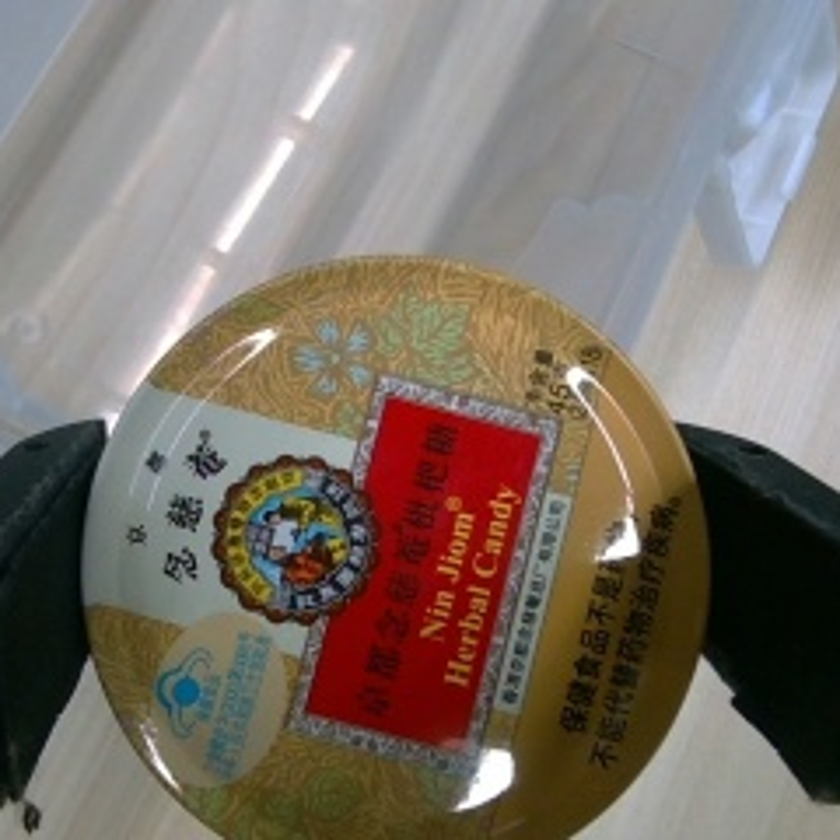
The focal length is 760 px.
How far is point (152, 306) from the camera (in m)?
0.25
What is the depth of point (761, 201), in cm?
19.3
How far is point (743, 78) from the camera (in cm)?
15.7
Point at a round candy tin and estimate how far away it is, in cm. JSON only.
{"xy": [393, 551], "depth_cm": 8.1}
